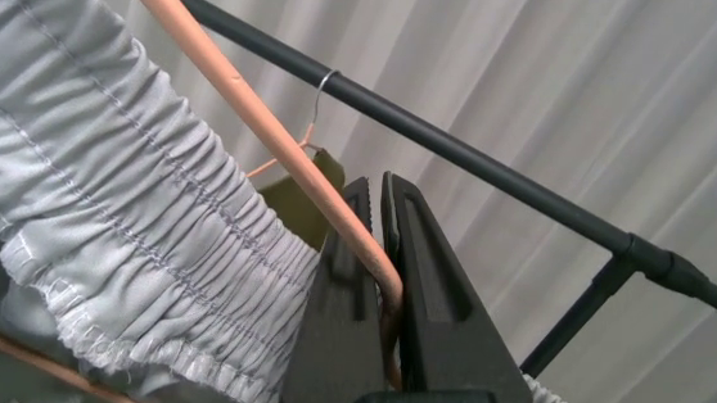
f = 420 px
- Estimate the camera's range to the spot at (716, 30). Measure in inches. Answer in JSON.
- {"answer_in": 34.2}
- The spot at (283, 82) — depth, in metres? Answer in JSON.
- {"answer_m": 1.043}
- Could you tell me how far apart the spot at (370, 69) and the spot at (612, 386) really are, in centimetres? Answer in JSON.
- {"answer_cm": 109.5}
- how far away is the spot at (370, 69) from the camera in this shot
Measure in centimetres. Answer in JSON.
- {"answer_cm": 101.1}
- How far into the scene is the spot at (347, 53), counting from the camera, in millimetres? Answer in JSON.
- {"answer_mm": 1015}
